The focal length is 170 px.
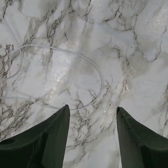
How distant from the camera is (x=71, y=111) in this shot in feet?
0.941

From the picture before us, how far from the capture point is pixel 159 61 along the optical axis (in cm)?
25.8

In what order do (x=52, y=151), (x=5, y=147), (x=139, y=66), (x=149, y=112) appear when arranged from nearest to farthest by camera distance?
(x=5, y=147) < (x=52, y=151) < (x=139, y=66) < (x=149, y=112)

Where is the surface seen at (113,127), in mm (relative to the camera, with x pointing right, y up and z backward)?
(53, -78, -292)

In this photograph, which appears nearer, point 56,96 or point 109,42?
point 109,42

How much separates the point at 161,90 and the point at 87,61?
13.3cm

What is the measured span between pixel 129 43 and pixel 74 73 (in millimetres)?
96

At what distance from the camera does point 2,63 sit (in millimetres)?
270

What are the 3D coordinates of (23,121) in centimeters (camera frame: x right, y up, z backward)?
(-10.2, -6.4, -29.5)

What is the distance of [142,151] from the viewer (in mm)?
58

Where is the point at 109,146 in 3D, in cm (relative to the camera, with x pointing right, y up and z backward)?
(4.8, -11.6, -30.3)

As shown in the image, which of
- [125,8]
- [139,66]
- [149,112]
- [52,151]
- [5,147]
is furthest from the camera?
[149,112]

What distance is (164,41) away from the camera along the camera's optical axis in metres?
0.250

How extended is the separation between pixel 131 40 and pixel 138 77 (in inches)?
2.38

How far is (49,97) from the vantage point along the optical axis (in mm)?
282

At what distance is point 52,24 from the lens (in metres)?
0.252

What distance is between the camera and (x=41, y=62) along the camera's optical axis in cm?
26.7

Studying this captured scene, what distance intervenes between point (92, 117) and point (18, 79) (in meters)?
0.135

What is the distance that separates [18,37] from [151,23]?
198 mm

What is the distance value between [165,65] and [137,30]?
0.073 meters

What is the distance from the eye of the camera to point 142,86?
270mm

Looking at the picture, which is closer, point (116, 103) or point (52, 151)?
point (52, 151)

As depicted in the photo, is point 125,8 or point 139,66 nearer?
point 125,8
